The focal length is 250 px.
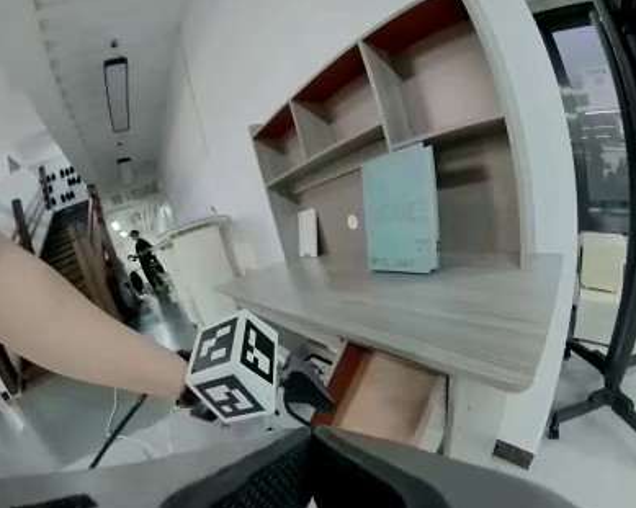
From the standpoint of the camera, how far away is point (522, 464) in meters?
0.500

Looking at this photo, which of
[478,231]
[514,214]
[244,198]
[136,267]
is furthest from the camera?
[136,267]

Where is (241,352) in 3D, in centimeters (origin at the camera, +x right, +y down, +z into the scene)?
(-6.6, 8.2, 19.2)

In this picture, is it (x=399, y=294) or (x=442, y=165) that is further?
(x=442, y=165)

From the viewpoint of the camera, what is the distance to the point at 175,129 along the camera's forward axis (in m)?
2.424

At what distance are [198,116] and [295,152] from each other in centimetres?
133.3

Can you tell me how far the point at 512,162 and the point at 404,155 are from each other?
9.69 inches

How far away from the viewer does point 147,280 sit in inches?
162.04

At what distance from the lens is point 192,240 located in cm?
133.8

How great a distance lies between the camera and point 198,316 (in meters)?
1.678

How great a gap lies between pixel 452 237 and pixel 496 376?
507mm

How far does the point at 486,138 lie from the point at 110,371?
29.53 inches

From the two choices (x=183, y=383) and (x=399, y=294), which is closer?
(x=183, y=383)

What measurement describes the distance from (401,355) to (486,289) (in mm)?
203

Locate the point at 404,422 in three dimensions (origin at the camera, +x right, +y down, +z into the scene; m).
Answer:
(0.135, 0.249, 0.304)

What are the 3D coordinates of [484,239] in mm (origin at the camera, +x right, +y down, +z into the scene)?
(407, -50, 549)

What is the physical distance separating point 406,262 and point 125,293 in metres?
4.161

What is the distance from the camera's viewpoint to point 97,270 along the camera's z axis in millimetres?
2021

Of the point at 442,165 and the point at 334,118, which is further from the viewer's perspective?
the point at 334,118

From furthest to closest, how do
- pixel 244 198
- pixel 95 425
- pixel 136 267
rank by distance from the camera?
pixel 136 267 → pixel 244 198 → pixel 95 425

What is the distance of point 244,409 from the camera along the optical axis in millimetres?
191

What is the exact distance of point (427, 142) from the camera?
0.518 meters

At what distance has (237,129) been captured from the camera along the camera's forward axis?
138.4 cm
